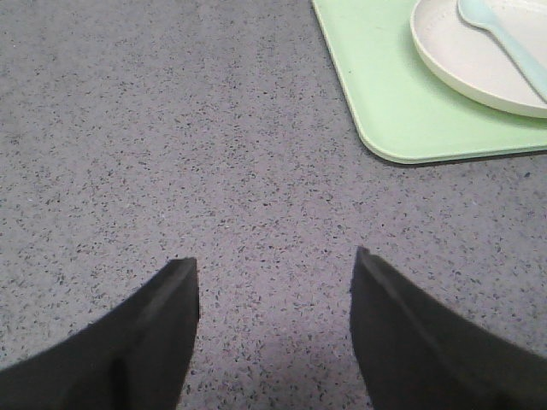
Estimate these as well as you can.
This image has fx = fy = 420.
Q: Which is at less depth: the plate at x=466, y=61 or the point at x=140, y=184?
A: point at x=140, y=184
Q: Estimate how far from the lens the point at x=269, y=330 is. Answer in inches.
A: 9
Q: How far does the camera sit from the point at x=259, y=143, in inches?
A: 13
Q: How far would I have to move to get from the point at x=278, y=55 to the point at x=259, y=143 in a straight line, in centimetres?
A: 12
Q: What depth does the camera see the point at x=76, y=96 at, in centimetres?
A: 36
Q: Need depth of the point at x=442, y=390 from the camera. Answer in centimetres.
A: 7
